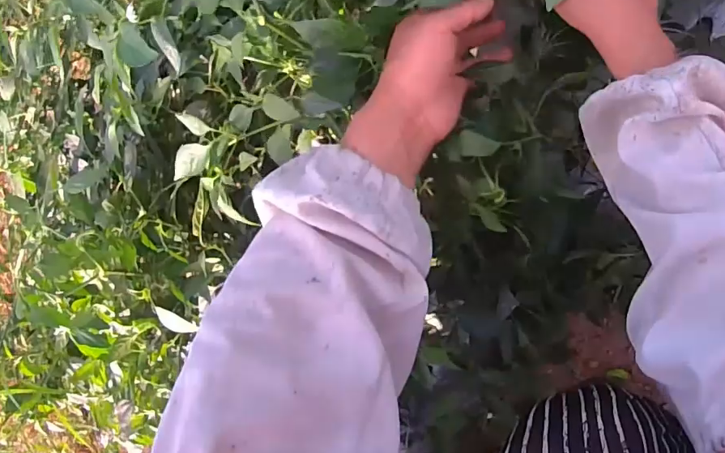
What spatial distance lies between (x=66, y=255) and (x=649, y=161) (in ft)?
1.671

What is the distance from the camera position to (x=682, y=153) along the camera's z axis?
252 millimetres

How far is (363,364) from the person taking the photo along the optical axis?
29.4cm

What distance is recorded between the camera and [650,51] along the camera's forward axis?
27.7 cm

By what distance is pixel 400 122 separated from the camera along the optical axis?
1.104 feet

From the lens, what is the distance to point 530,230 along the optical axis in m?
0.390

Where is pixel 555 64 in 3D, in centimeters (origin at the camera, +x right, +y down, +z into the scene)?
(16.8, -14.0, 39.4)

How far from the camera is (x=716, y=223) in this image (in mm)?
235

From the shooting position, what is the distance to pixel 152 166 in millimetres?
586

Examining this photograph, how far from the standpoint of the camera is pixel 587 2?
0.292 metres

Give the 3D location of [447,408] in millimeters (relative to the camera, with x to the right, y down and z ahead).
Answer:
(96, 229, 583)

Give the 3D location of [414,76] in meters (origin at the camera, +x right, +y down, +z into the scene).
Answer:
(0.035, -0.104, 0.332)

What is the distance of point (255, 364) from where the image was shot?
265mm
